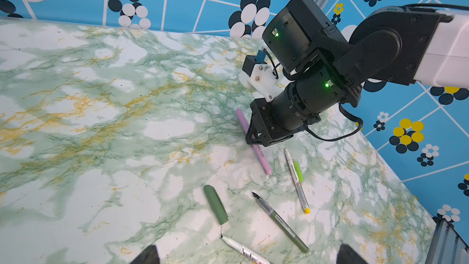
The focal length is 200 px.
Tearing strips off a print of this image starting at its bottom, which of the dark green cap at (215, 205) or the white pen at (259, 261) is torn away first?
the white pen
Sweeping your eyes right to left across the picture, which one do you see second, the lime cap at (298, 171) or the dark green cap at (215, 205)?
the dark green cap
